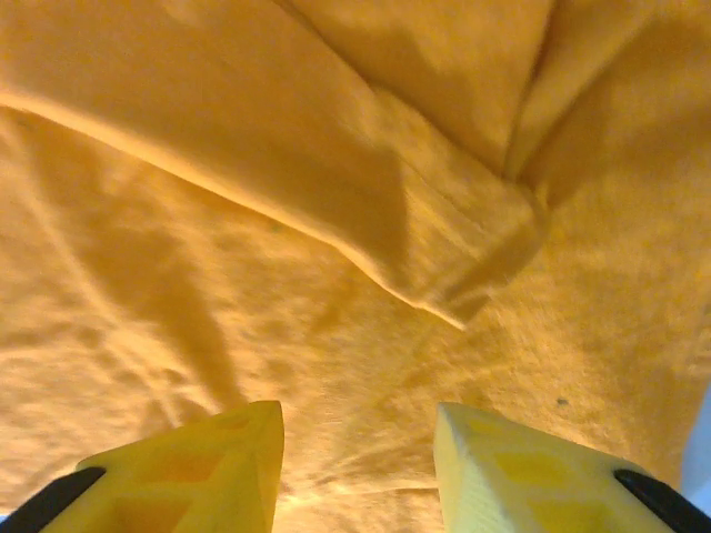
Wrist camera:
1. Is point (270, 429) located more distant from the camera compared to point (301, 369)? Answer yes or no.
no
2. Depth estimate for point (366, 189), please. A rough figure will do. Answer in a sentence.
It's about 13 cm away.
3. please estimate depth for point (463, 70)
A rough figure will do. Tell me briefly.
Somewhere near 12 cm.
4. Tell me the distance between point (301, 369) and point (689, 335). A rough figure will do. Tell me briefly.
13 cm or so.
